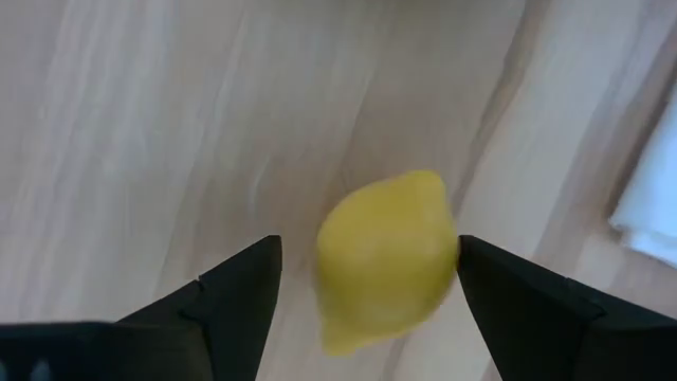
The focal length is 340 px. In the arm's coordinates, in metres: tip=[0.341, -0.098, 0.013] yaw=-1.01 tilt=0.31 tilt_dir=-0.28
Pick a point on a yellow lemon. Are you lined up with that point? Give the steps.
Yellow lemon: pixel (386, 257)
Spot straight below the gripper: (373, 253)
Error right in the image ≈ -0.001 m
Error up in the image ≈ 0.003 m
Image right, in the arm's axes = (cos(yaw), sin(yaw)) = (cos(-1.01), sin(-1.01)) = (0.532, -0.847)
Image up, in the arm's axes = (-sin(yaw), cos(yaw)) = (0.847, 0.532)
Move = error right × image right + error up × image up = -0.001 × (0.532, -0.847) + 0.003 × (0.847, 0.532) = (0.002, 0.002) m
Goal = tip + move = (0.341, -0.098) + (0.002, 0.002) = (0.343, -0.096) m
Distance to move = √(0.002² + 0.002²) = 0.003 m
Lined up (within 0.02 m)? 0.003 < 0.02, so yes
